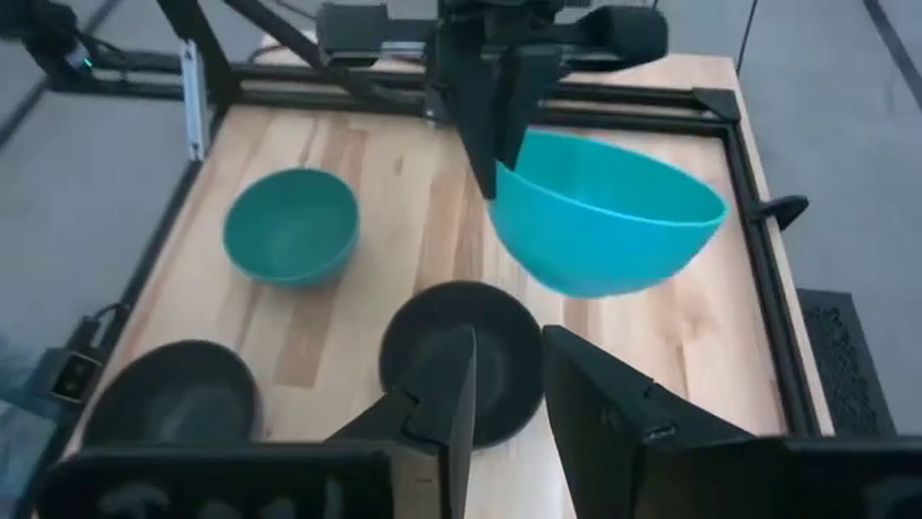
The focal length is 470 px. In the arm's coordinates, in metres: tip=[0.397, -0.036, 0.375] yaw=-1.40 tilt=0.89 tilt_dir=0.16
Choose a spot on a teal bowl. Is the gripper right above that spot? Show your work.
Teal bowl: pixel (607, 218)
Where the gripper would land: (463, 488)
Gap right in the image ≈ 0.063 m
Gap up in the image ≈ 0.098 m
Image right, in the arm's axes = (cos(yaw), sin(yaw)) = (cos(-1.40), sin(-1.40)) = (0.170, -0.985)
Image up, in the arm's axes = (-sin(yaw), cos(yaw)) = (0.985, 0.170)
Move = gap right × image right + gap up × image up = 0.063 × (0.170, -0.985) + 0.098 × (0.985, 0.170) = (0.107, -0.045) m
Goal = tip + move = (0.397, -0.036) + (0.107, -0.045) = (0.504, -0.081) m
Distance to move = √(0.107² + (-0.045)²) = 0.116 m
Lined up (within 0.02 m)? 0.116 ≥ 0.02, so no
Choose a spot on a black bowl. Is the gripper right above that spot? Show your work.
Black bowl: pixel (463, 303)
Where the gripper would land: (463, 488)
Gap right in the image ≈ -0.003 m
Gap up in the image ≈ 0.159 m
Image right, in the arm's axes = (cos(yaw), sin(yaw)) = (cos(-1.40), sin(-1.40)) = (0.170, -0.985)
Image up, in the arm's axes = (-sin(yaw), cos(yaw)) = (0.985, 0.170)
Move = gap right × image right + gap up × image up = -0.003 × (0.170, -0.985) + 0.159 × (0.985, 0.170) = (0.156, 0.030) m
Goal = tip + move = (0.397, -0.036) + (0.156, 0.030) = (0.553, -0.006) m
Distance to move = √(0.156² + 0.030²) = 0.159 m
Lined up (within 0.02 m)? 0.159 ≥ 0.02, so no
